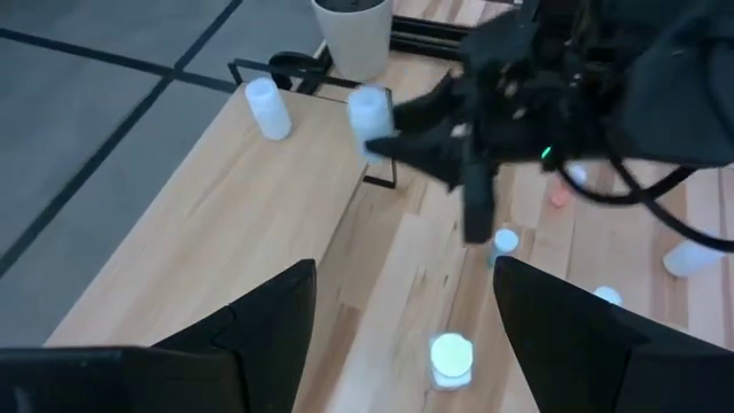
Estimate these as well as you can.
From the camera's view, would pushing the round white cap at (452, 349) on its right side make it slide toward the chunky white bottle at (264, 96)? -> Yes.
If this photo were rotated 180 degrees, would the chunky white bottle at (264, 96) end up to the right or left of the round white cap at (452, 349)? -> Right.
